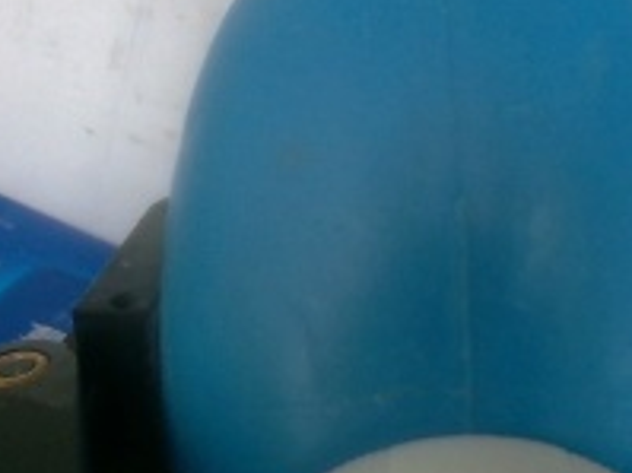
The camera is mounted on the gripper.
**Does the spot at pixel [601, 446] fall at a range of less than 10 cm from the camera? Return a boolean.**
True

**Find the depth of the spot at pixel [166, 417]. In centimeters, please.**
Around 7.6 cm.

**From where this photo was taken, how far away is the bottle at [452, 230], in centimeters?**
Around 6.2 cm.

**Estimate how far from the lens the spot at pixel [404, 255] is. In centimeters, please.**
Around 6.3 cm.

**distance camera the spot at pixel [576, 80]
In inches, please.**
Around 2.6 in.

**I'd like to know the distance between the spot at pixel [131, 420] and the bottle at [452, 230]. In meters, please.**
Around 0.044 m.

